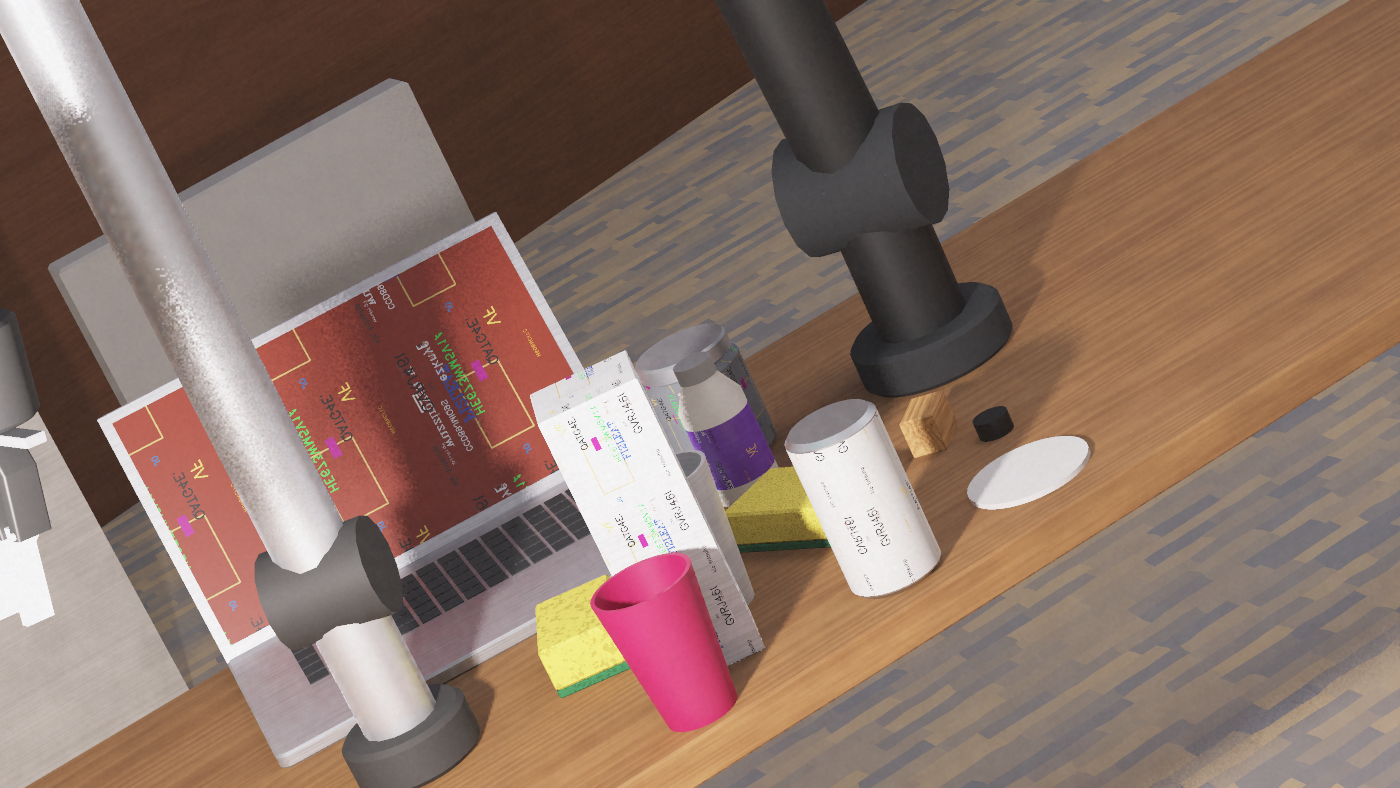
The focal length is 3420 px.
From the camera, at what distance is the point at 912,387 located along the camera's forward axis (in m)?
2.592

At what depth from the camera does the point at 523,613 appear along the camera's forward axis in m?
2.502

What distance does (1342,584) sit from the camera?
339.3 cm

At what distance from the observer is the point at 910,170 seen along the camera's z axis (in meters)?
2.550

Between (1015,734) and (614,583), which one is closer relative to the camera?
(614,583)

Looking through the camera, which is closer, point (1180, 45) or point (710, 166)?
point (1180, 45)

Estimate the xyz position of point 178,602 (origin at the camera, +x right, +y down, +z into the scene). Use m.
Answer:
(-0.737, 0.294, 4.832)

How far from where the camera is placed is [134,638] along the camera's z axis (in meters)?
4.365

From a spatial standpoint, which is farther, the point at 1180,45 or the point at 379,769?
the point at 1180,45

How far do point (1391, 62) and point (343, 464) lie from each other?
92.0 centimetres

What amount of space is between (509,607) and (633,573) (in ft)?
0.968

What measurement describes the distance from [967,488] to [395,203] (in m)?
1.789

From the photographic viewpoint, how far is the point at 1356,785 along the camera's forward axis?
3038mm

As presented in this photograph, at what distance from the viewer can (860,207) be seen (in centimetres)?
255.2

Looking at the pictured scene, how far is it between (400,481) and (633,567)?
1.650 feet

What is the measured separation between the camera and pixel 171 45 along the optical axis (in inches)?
211.10

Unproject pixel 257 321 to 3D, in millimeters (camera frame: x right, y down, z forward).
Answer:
(-521, -85, 4028)

